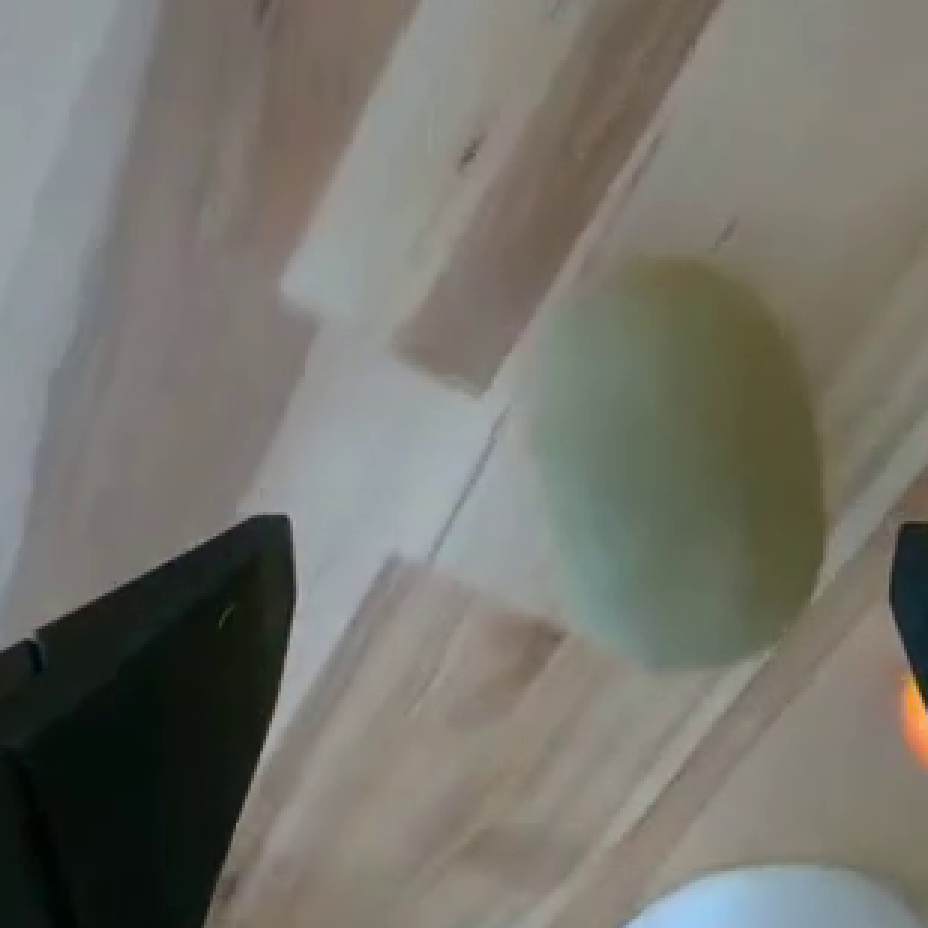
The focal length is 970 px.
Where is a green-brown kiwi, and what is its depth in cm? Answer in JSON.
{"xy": [681, 465], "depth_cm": 15.1}
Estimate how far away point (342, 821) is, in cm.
23.3
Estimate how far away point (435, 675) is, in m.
0.217
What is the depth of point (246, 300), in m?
0.180
